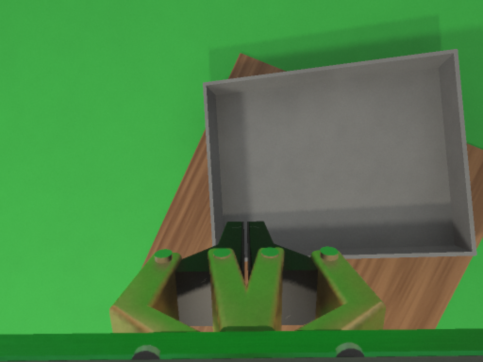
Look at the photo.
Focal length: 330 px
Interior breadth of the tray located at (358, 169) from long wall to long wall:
6 in
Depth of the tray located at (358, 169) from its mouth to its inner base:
1 in
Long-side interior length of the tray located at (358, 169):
7 in
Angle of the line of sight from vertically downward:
11 degrees
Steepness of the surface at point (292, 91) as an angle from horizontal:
0 degrees
